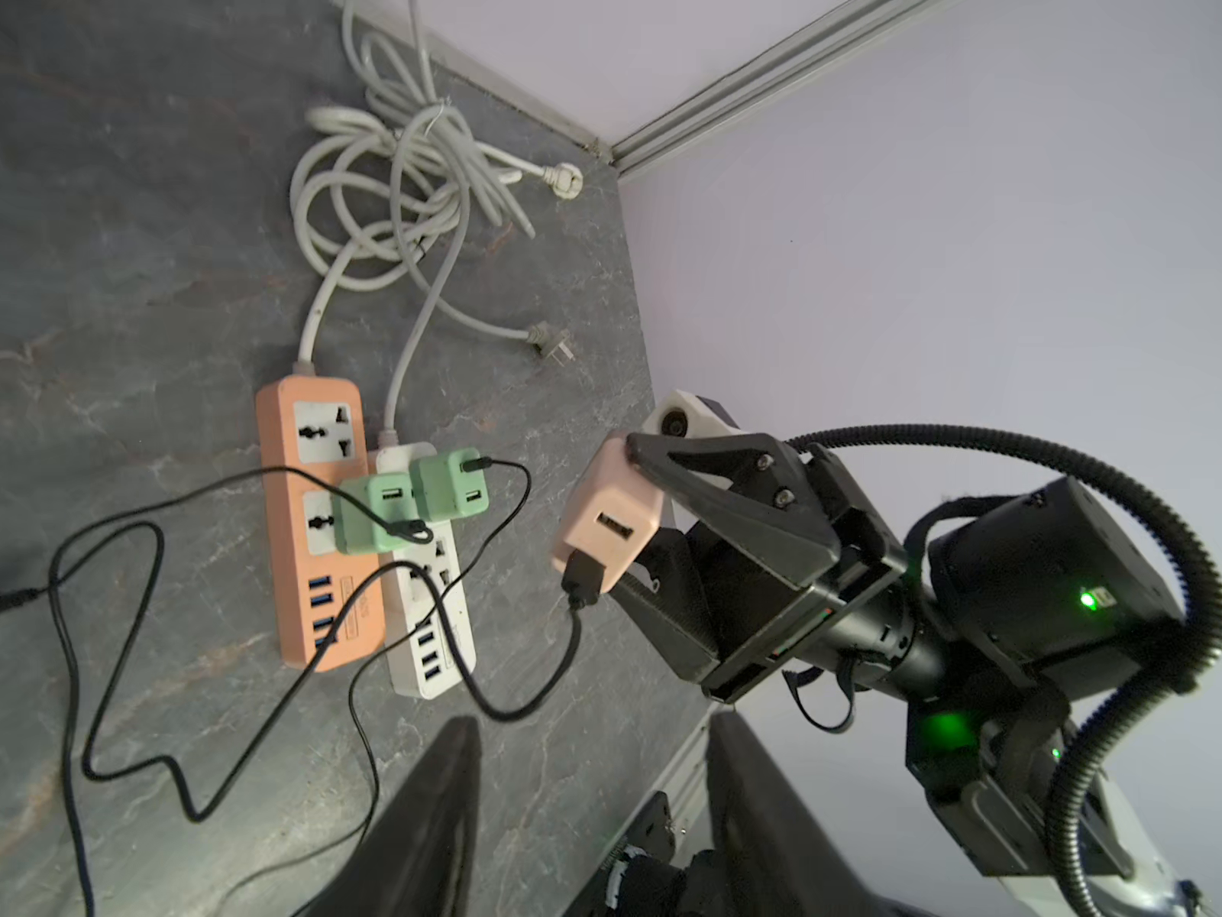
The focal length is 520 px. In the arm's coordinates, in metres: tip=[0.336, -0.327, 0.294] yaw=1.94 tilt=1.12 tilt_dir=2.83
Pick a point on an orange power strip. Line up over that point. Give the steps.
Orange power strip: pixel (313, 517)
Where the gripper would land: (147, 674)
Offset right in the picture ≈ 0.053 m
Offset up in the picture ≈ 0.077 m
Picture right, in the arm's axes = (cos(yaw), sin(yaw)) = (cos(1.94), sin(1.94)) = (-0.361, 0.933)
Picture up, in the arm's axes = (-sin(yaw), cos(yaw)) = (-0.933, -0.361)
Move = offset right × picture right + offset up × picture up = 0.053 × (-0.361, 0.933) + 0.077 × (-0.933, -0.361) = (-0.091, 0.022) m
Goal = tip + move = (0.336, -0.327) + (-0.091, 0.022) = (0.245, -0.305) m
Length of the move = √((-0.091)² + 0.022²) = 0.094 m
Lined up already (within 0.02 m)? 0.094 ≥ 0.02, so no
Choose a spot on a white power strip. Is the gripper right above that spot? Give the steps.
White power strip: pixel (433, 651)
Where the gripper would land: (147, 674)
Offset right in the picture ≈ 0.147 m
Offset up in the picture ≈ 0.005 m
Picture right, in the arm's axes = (cos(yaw), sin(yaw)) = (cos(1.94), sin(1.94)) = (-0.361, 0.933)
Picture up, in the arm's axes = (-sin(yaw), cos(yaw)) = (-0.933, -0.361)
Move = offset right × picture right + offset up × picture up = 0.147 × (-0.361, 0.933) + 0.005 × (-0.933, -0.361) = (-0.058, 0.135) m
Goal = tip + move = (0.336, -0.327) + (-0.058, 0.135) = (0.278, -0.192) m
Length of the move = √((-0.058)² + 0.135²) = 0.147 m
Lined up (within 0.02 m)? 0.147 ≥ 0.02, so no
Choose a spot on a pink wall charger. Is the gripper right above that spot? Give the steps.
Pink wall charger: pixel (604, 519)
Where the gripper would land: (147, 674)
Offset right in the picture ≈ 0.052 m
Offset up in the picture ≈ 0.051 m
Picture right, in the arm's axes = (cos(yaw), sin(yaw)) = (cos(1.94), sin(1.94)) = (-0.361, 0.933)
Picture up, in the arm's axes = (-sin(yaw), cos(yaw)) = (-0.933, -0.361)
Move = offset right × picture right + offset up × picture up = 0.052 × (-0.361, 0.933) + 0.051 × (-0.933, -0.361) = (-0.066, 0.030) m
Goal = tip + move = (0.336, -0.327) + (-0.066, 0.030) = (0.270, -0.297) m
Length of the move = √((-0.066)² + 0.030²) = 0.072 m
Lined up (within 0.02 m)? 0.072 ≥ 0.02, so no
